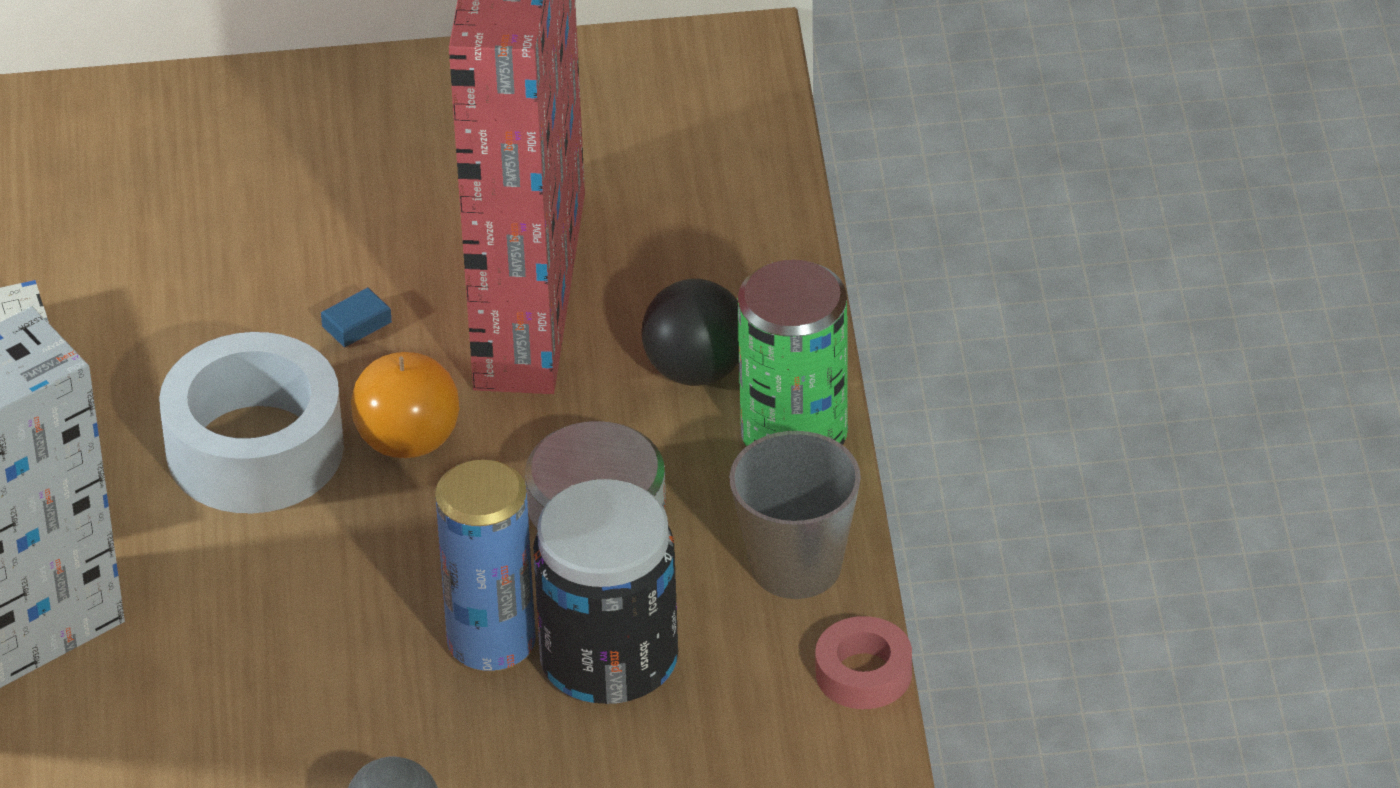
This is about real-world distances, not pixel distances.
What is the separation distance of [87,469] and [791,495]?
0.430 metres

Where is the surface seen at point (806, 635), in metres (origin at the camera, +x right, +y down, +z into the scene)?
(0.064, 0.144, 3.333)

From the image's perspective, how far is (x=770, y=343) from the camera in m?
3.355

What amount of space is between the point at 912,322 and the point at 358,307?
3.346 feet

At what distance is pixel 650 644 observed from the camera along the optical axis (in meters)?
3.267

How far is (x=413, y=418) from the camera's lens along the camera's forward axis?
340.4 cm

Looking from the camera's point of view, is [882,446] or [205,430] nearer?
[205,430]

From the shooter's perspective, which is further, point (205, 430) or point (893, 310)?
point (893, 310)

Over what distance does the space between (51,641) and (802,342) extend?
1.585 ft

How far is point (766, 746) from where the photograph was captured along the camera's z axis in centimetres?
327.2

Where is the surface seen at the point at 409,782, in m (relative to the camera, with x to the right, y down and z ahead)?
(-0.166, 0.222, 3.188)

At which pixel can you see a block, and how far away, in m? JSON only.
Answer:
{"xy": [356, 317], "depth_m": 3.514}

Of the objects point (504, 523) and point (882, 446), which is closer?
point (504, 523)

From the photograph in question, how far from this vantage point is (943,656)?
165.66 inches

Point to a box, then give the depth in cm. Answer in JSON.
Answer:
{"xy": [517, 183], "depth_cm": 335.7}

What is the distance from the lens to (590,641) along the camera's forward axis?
10.672 ft

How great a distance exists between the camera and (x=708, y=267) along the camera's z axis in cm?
356.1

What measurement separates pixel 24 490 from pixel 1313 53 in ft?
5.735

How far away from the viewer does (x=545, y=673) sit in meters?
3.307
